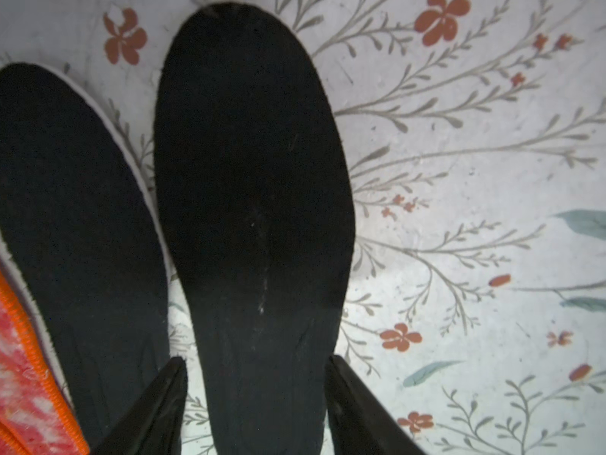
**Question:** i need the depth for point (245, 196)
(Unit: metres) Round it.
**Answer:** 0.10 m.

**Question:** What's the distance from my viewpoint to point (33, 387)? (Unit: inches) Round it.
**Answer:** 5 in.

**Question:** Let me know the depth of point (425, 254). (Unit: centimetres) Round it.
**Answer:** 12 cm.

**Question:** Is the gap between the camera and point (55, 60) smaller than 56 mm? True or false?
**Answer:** False.

